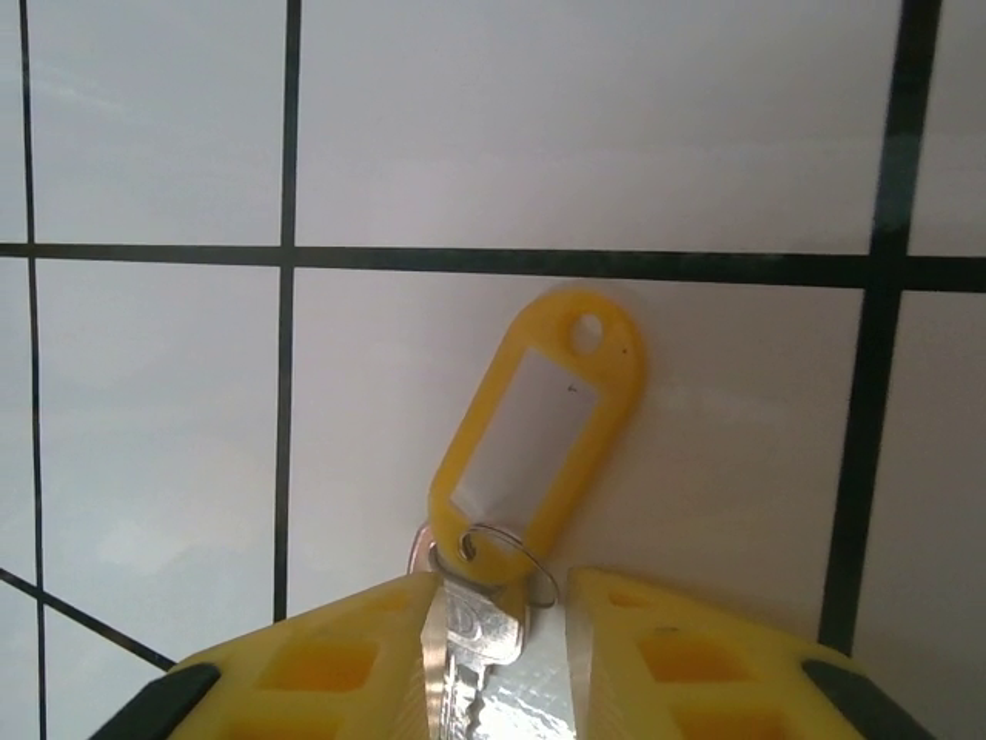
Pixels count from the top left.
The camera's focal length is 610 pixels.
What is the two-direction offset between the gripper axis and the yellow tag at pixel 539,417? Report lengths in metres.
0.005 metres right, 0.025 metres up

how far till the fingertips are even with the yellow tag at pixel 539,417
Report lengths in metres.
0.014 metres

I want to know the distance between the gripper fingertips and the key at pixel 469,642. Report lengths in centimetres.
1.5 centimetres

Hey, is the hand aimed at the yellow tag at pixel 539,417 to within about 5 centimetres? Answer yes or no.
yes

